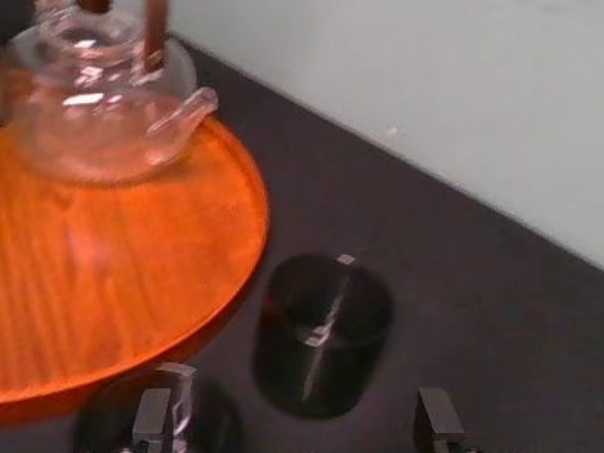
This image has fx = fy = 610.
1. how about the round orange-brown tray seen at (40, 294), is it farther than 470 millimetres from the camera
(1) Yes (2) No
(2) No
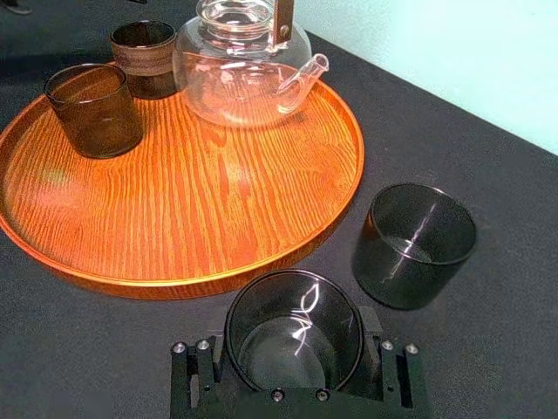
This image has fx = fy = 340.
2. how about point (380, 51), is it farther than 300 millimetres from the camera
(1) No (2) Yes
(2) Yes
